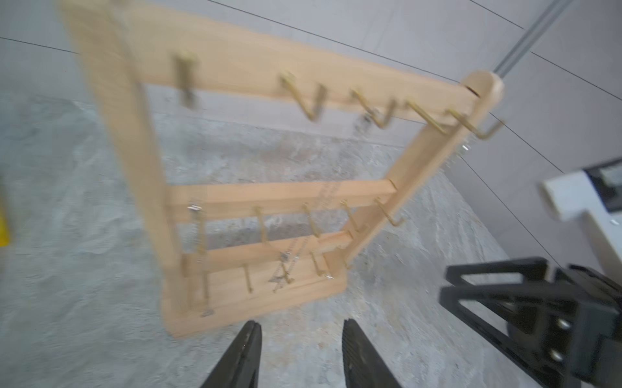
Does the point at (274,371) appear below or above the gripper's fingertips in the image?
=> below
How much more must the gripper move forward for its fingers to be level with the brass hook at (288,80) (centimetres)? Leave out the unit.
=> 4.9
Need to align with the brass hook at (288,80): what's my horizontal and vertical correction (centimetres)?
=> 0.6 to the left; 9.0 up
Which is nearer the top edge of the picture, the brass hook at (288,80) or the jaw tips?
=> the brass hook at (288,80)
